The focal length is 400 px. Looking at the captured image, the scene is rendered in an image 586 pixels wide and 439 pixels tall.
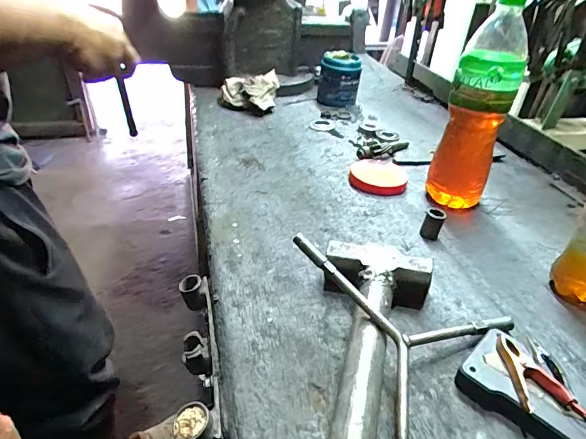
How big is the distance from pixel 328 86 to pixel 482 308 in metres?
0.635

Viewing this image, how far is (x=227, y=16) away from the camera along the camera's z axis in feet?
2.856

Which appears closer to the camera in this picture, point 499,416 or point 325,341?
point 499,416

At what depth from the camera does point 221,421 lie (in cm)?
31.6

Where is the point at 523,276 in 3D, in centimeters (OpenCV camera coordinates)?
(27.1, 6.7, 47.3)

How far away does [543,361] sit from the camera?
339mm

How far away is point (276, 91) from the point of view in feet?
2.963

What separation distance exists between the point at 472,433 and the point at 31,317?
56.6cm

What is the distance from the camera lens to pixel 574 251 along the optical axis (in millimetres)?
419

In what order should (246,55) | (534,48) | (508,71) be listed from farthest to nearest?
(246,55), (534,48), (508,71)

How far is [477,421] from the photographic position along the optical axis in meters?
0.321

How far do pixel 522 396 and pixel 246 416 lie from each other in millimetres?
216

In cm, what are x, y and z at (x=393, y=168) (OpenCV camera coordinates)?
(16.3, -8.3, 65.7)

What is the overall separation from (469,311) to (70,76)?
106.49 inches

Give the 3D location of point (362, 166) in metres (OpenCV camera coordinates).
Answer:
(0.113, -0.087, 0.660)

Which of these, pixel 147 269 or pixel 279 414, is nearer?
pixel 279 414

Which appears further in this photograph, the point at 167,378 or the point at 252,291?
the point at 167,378

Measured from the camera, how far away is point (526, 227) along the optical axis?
55.5cm

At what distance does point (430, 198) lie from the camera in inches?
24.11

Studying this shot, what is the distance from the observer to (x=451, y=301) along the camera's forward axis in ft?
1.408

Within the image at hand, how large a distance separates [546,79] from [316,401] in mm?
1080

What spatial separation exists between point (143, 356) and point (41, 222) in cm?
89.7

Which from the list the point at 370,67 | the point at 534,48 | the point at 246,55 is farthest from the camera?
the point at 370,67
